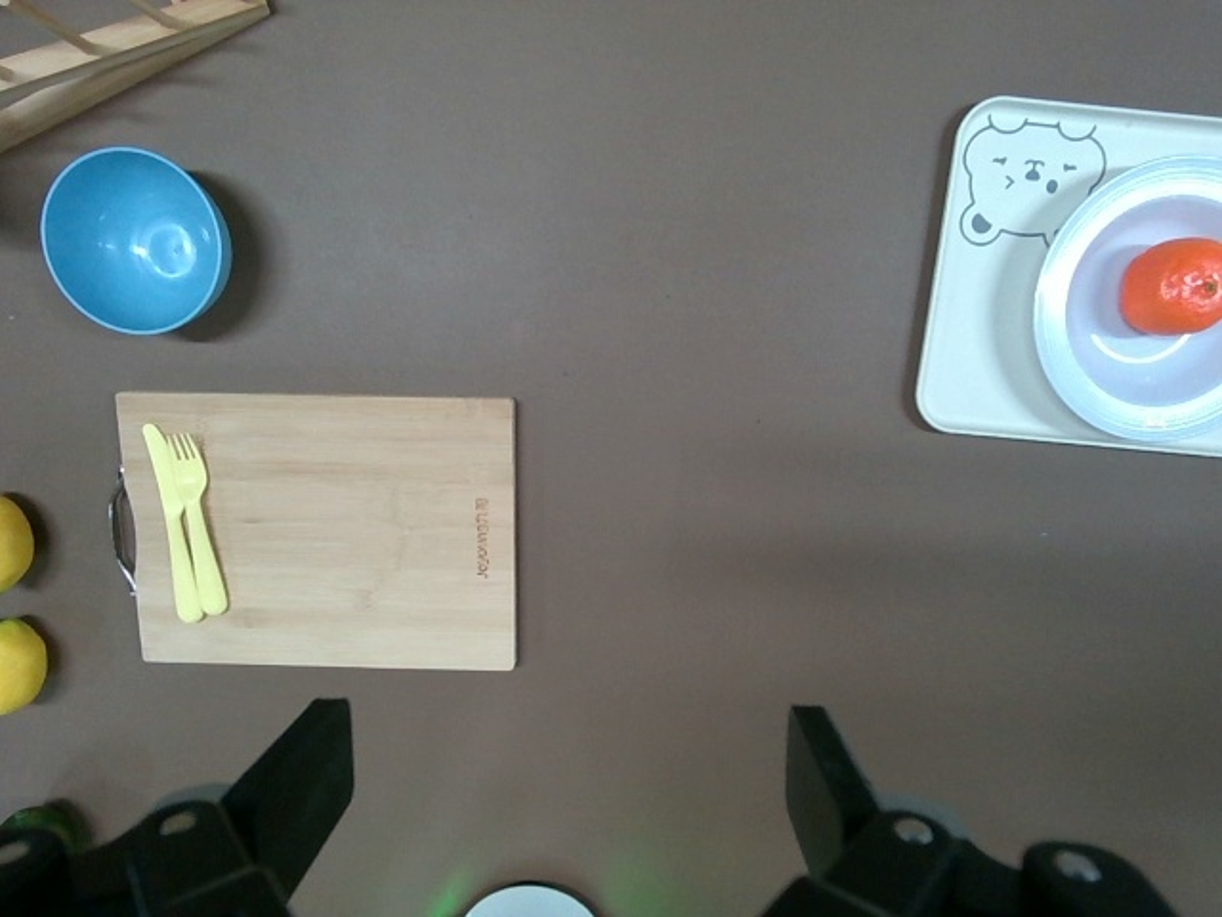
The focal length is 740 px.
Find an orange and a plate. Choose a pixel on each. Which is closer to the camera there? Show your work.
Orange: at (1173, 281), depth ~ 55.3 cm
Plate: at (1138, 386), depth ~ 62.3 cm
Compare the depths: 55.3 < 62.3
Closer to the camera: orange
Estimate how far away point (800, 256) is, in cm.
60.6
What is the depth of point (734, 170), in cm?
59.3
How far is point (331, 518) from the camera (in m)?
0.627
